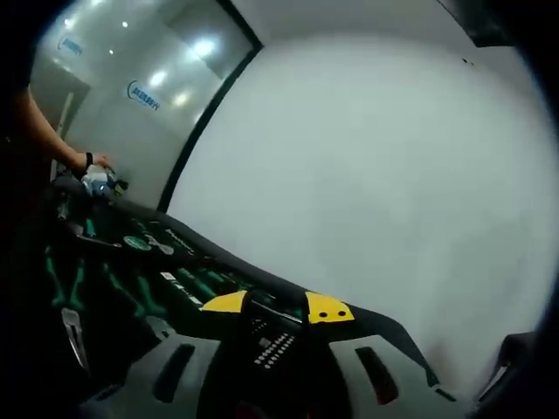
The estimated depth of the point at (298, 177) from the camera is 668mm.
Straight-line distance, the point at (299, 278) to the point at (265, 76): 1134mm.
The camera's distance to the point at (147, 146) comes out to 787mm.
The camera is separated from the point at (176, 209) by 931mm.
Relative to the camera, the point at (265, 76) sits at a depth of 944mm.
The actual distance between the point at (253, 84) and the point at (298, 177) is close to 769mm.
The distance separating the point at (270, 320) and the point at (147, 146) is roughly 1038mm.
